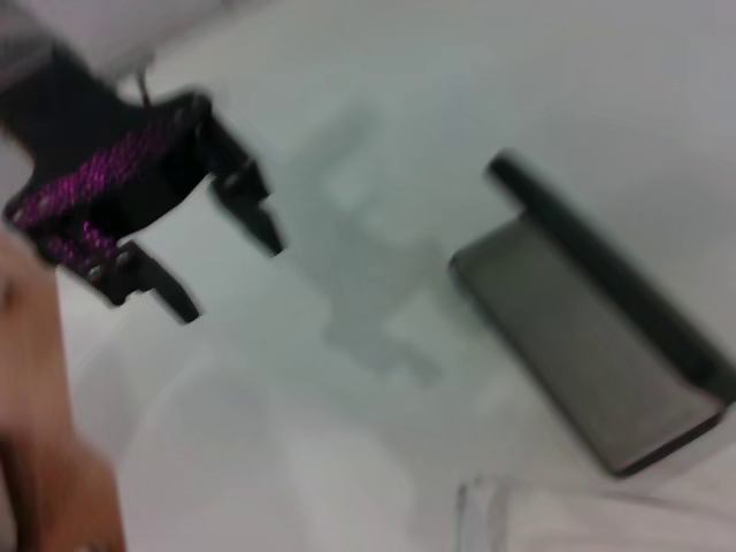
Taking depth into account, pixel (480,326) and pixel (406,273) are 6.3 centimetres apart.
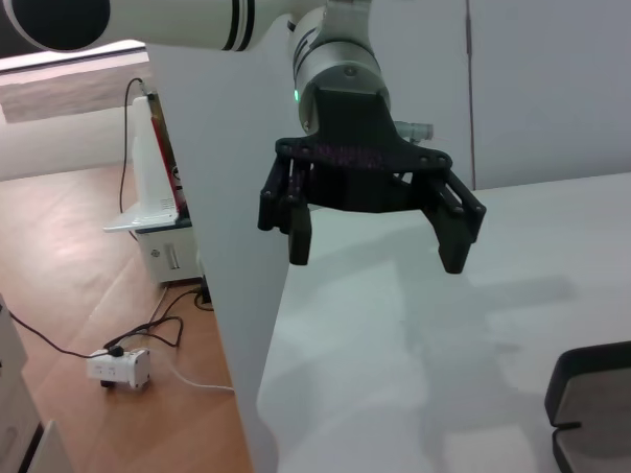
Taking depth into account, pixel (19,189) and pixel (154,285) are 169.3 centimetres apart.
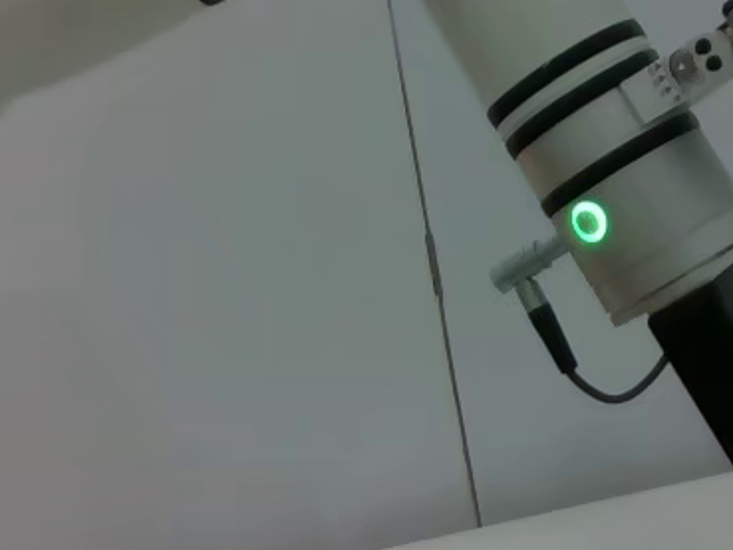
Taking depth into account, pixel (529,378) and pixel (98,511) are 30.5 centimetres apart.
